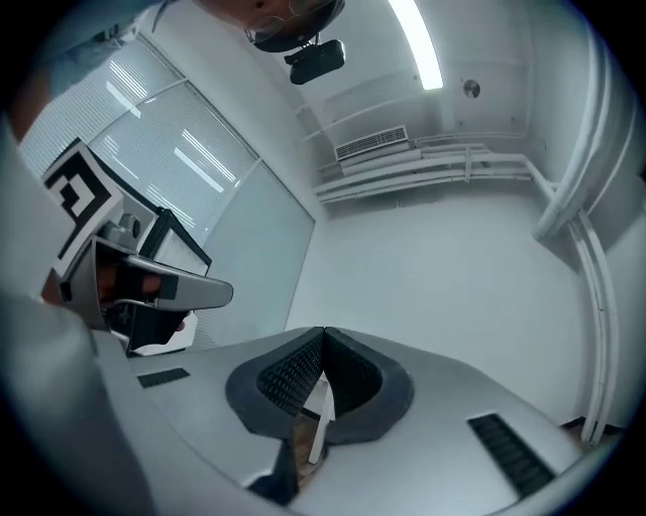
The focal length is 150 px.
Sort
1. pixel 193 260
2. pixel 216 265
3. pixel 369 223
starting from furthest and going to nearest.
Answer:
pixel 369 223 > pixel 216 265 > pixel 193 260

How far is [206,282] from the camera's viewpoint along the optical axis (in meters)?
0.099

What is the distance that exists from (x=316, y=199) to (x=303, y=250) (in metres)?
0.822

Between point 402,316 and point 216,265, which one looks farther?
point 402,316

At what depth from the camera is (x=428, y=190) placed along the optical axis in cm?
175.5

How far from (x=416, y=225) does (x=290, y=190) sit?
1.558 m

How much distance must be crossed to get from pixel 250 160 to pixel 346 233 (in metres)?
1.475

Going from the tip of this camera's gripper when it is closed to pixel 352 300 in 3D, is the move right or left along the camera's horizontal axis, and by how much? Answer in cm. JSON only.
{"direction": "right", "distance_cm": 30.6}

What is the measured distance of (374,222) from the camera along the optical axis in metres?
1.969

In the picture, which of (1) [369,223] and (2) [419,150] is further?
(1) [369,223]

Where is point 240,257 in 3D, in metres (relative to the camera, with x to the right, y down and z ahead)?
(-0.716, 0.038, 1.184)

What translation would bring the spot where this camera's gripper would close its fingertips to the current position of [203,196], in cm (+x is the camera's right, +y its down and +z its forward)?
(-90.1, -47.7, 80.5)

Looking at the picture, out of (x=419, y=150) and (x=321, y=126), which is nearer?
(x=419, y=150)

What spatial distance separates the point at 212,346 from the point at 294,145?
2.351m

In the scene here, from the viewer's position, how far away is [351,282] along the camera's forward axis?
1720 millimetres

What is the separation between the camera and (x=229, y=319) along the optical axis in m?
1.050

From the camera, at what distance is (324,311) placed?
67.01 inches

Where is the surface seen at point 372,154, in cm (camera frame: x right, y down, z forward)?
(56.5, -117.5, 158.5)

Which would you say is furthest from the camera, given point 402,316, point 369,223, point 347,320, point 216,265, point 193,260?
point 369,223

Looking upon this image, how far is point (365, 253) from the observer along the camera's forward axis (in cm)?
181.7

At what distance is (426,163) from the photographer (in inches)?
53.63

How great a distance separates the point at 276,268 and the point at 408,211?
1746 millimetres

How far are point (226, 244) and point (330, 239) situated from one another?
1435 mm

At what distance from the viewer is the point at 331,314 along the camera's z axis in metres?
1.646

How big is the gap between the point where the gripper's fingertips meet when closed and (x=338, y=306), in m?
1.654

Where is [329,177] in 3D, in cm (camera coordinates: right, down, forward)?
(6.4, -121.8, 230.8)

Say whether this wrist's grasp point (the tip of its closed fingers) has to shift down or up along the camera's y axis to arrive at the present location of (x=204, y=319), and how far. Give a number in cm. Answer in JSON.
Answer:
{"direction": "down", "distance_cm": 43.7}
